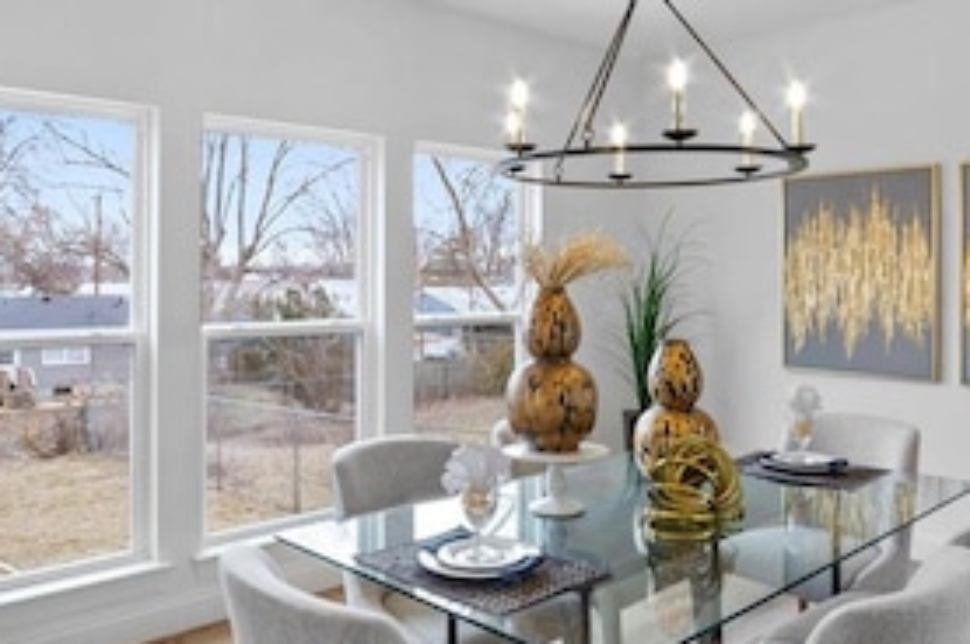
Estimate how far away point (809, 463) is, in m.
2.961
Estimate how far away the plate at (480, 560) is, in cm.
204.1
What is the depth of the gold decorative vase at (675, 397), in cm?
250.2
